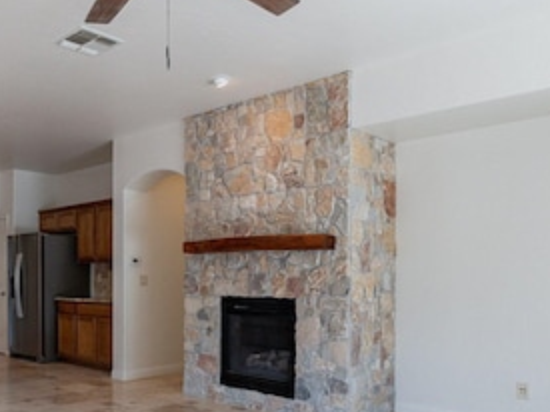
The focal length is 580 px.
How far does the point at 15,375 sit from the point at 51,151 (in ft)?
9.09

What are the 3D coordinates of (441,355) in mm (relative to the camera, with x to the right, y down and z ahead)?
(1324, 1250, 4914)

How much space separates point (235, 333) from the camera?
5219 mm

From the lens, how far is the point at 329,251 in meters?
4.64

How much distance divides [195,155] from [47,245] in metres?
3.16

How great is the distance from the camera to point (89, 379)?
6229 millimetres

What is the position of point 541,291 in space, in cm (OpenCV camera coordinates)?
(189, 65, 455)

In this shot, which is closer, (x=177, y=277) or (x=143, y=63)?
(x=143, y=63)

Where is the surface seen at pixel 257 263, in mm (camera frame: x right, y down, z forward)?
(-185, 513, 5048)

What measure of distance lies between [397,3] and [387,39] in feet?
1.74

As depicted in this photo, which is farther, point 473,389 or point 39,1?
point 473,389

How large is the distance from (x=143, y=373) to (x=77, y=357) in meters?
1.33

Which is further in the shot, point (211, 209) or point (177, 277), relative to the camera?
point (177, 277)

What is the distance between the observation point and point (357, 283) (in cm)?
460

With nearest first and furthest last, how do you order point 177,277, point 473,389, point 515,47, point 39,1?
point 39,1 < point 515,47 < point 473,389 < point 177,277

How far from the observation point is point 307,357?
184 inches

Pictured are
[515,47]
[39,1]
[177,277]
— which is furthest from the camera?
[177,277]

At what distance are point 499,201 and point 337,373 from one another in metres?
1.80

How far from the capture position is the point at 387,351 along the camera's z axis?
5015 millimetres

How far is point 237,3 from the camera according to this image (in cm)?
341

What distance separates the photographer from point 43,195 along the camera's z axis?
8.38 m

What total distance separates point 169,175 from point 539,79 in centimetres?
373

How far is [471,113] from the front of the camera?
4406 mm
